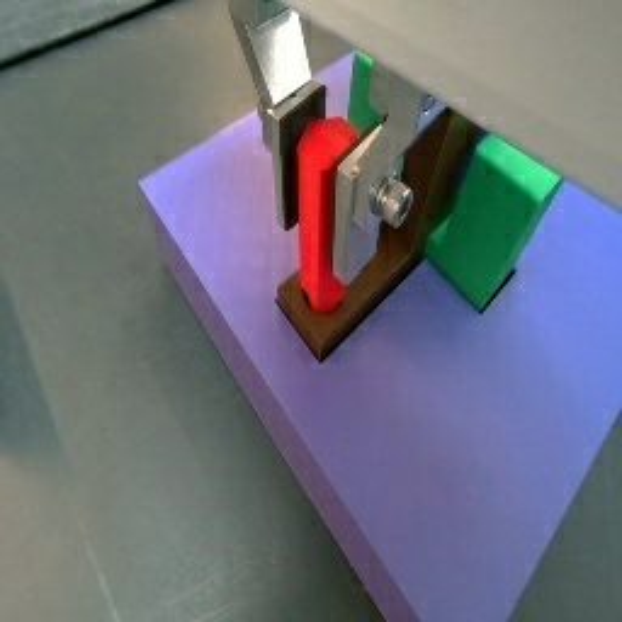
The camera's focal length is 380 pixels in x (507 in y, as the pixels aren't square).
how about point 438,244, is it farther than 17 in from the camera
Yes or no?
No.
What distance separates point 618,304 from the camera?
8 in.
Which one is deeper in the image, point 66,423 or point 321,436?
Point 66,423.
